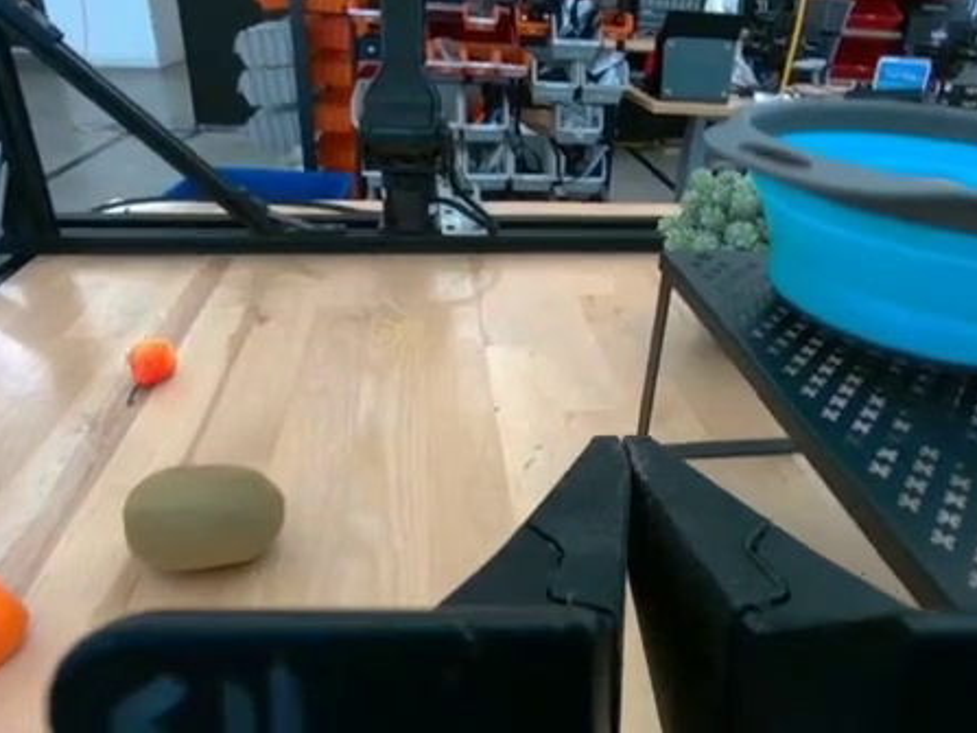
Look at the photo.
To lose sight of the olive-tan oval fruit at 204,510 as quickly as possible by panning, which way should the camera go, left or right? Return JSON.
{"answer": "right"}

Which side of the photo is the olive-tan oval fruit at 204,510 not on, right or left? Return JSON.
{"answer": "right"}

